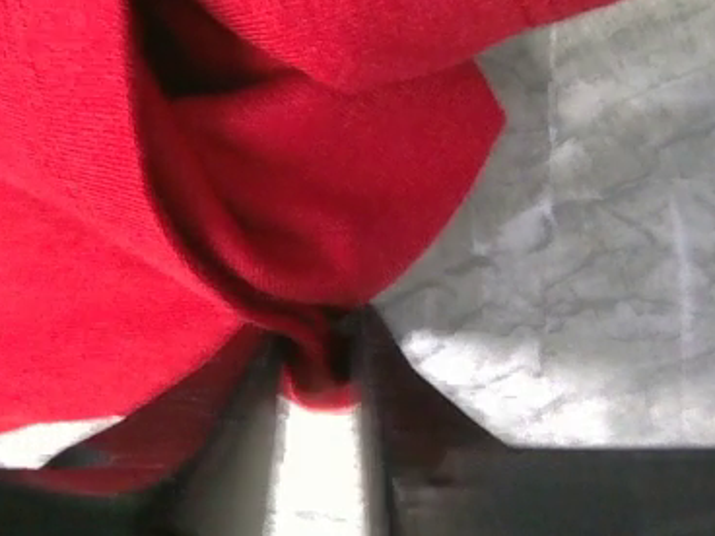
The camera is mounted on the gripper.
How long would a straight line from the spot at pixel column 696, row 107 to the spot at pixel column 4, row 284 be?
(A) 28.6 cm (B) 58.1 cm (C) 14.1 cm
C
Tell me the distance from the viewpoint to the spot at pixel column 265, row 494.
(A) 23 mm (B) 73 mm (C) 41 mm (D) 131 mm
D
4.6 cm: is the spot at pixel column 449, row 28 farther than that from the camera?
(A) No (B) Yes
B
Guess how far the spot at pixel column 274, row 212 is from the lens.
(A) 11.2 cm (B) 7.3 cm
A
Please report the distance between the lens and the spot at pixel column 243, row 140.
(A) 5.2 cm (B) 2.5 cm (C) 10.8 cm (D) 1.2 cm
C
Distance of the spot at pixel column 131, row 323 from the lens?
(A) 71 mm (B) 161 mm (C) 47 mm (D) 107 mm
B
